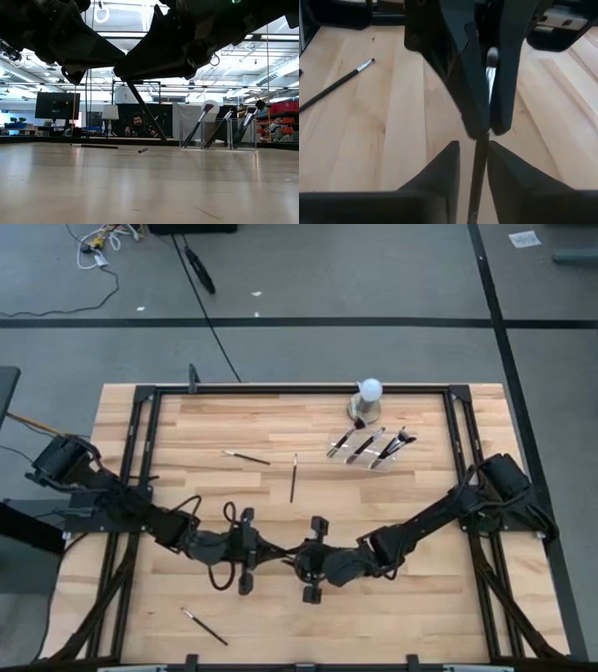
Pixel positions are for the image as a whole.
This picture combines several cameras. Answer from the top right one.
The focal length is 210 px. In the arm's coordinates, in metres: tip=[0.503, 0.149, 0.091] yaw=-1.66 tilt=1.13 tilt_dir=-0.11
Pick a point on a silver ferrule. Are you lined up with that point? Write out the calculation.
Silver ferrule: pixel (491, 69)
Where the gripper would land if lowered vertically: (474, 149)
Error right in the image ~ 0.005 m
Error up in the image ~ 0.020 m
Image right, in the arm's axes = (cos(yaw), sin(yaw)) = (cos(-1.66), sin(-1.66)) = (-0.089, -0.996)
Image up, in the arm's axes = (-sin(yaw), cos(yaw)) = (0.996, -0.089)
Move = error right * image right + error up * image up = 0.005 * (-0.089, -0.996) + 0.020 * (0.996, -0.089) = (0.019, -0.007) m
New position = tip + move = (0.503, 0.149) + (0.019, -0.007) = (0.522, 0.142) m
Distance to move = sqrt(0.019**2 + (-0.007)**2) = 0.02025 m
Lined up (within 0.02 m)? 0.02025 >= 0.02, so no
